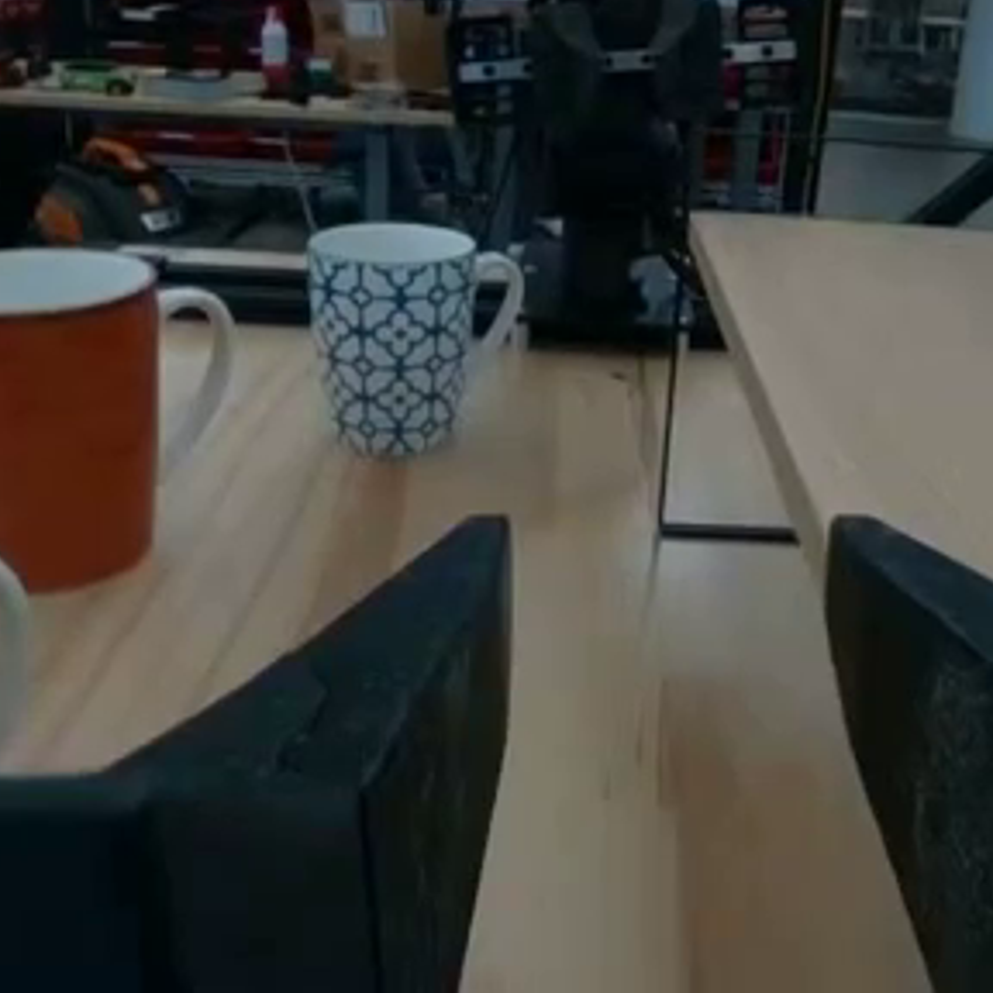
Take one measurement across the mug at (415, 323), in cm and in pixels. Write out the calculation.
Physical size: about 11.8 cm
Edges: (415, 225), (415, 453)
Size in pixels = 453 - 225 = 228 px
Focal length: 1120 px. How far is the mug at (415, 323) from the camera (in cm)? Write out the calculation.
Depth = focal length * physical size / size in pixels = 1120 * 11.8 / 228 = 58.0 cm
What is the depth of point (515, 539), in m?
0.499
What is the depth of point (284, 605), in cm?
43.8
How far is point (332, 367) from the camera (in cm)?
56.9
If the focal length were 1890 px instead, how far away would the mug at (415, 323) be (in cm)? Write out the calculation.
Depth = focal length * physical size / size in pixels = 1890 * 11.8 / 228 = 97.8 cm
